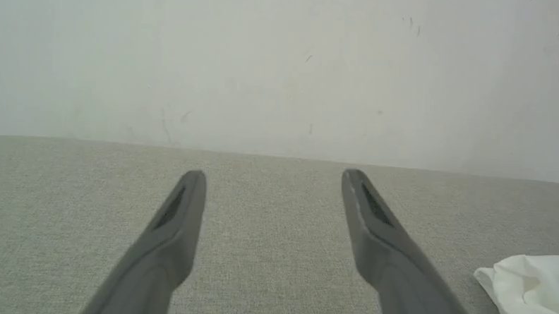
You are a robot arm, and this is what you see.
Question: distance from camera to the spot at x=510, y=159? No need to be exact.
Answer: 72 cm.

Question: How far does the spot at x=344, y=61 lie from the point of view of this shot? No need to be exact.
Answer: 58 cm.

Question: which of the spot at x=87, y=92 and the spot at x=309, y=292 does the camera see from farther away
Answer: The spot at x=87, y=92.

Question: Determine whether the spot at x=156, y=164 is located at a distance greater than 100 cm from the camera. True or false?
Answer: False.

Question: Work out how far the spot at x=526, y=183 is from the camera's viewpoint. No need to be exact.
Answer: 51 cm.

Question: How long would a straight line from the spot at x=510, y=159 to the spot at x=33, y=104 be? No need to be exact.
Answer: 92 cm.

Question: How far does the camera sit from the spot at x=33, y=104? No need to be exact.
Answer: 58 cm.

